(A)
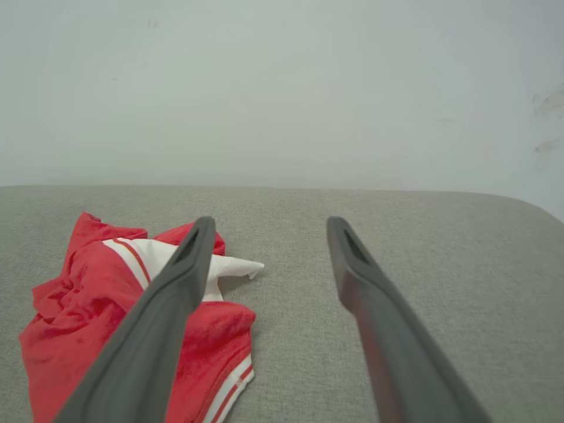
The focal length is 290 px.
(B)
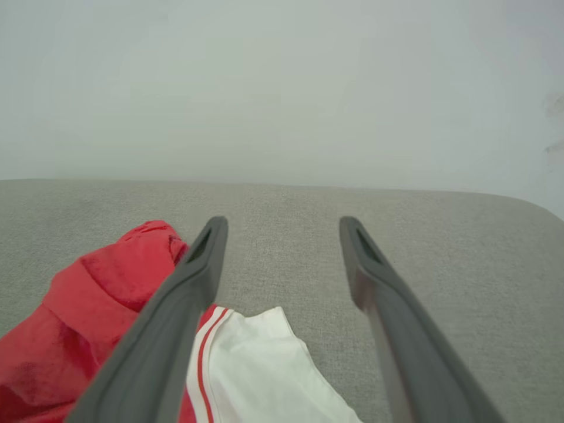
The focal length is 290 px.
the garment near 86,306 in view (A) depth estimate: 18.7 centimeters
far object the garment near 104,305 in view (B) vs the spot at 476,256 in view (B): the spot at 476,256 in view (B)
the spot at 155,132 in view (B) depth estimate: 63.0 centimeters
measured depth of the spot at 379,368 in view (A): 6.6 centimeters
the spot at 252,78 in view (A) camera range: 53.7 centimeters
